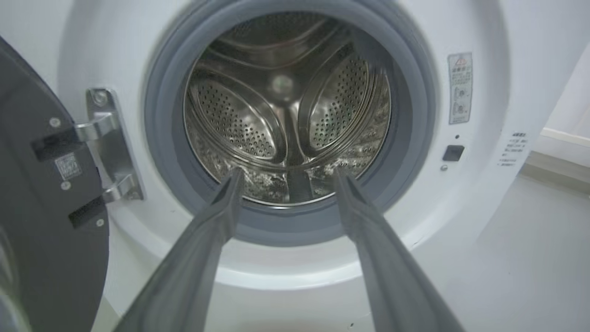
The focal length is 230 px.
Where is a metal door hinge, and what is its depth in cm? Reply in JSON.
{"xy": [99, 132], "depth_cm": 22.8}
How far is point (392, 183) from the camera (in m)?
0.318
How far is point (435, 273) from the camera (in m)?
0.396
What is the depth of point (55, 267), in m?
0.202
